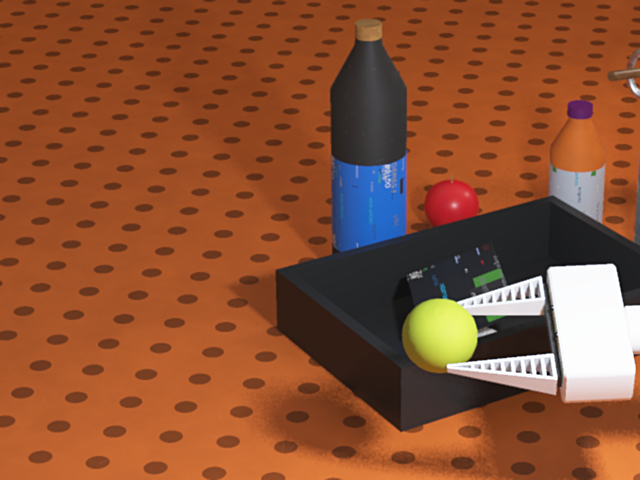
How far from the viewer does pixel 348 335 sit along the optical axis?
1978mm

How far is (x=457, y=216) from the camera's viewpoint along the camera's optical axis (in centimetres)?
231.8

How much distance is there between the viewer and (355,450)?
1895 mm

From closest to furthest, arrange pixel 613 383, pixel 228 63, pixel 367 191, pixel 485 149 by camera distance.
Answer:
pixel 613 383, pixel 367 191, pixel 485 149, pixel 228 63

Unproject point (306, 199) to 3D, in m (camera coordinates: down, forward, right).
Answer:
(-0.052, 2.447, -0.017)

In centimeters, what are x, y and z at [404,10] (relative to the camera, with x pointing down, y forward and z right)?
(-37.9, 312.4, 14.0)

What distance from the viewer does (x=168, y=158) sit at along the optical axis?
257.5cm

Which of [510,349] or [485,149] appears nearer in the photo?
[510,349]

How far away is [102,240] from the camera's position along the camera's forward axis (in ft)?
7.691

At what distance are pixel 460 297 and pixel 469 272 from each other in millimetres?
52

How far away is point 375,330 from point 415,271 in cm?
10.5

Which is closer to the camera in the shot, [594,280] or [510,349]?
[594,280]

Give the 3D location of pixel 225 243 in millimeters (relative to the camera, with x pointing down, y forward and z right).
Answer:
(4, 2332, -116)

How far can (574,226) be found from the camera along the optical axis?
2.219 m

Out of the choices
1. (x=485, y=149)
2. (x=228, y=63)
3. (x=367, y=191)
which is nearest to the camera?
(x=367, y=191)

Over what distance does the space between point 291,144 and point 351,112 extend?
49.2cm

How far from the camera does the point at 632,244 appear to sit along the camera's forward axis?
2142mm

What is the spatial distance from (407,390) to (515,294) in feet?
0.630

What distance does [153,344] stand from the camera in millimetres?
2101

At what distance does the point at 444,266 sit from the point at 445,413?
0.235m

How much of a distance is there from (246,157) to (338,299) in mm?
485

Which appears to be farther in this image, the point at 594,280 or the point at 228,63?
the point at 228,63

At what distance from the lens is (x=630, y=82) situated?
2.415m
